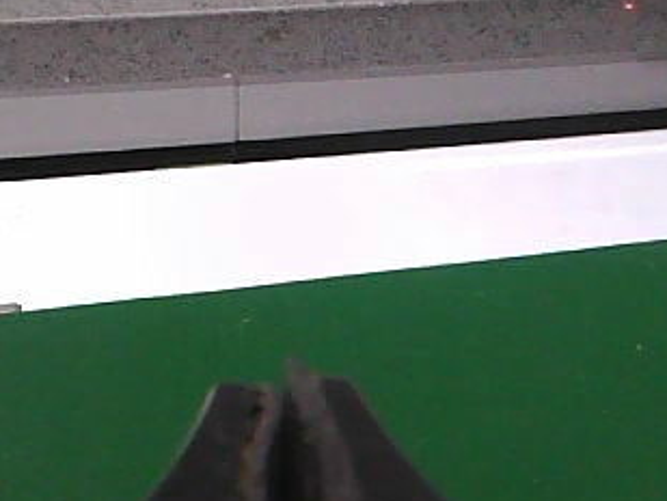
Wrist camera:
In camera coordinates, point (409,357) has a depth of 384 mm.
In this image, the depth of point (409,52) is roughly 575 mm.
Between point (89,288) and point (145,303), the one that lies farther from the camera is point (89,288).
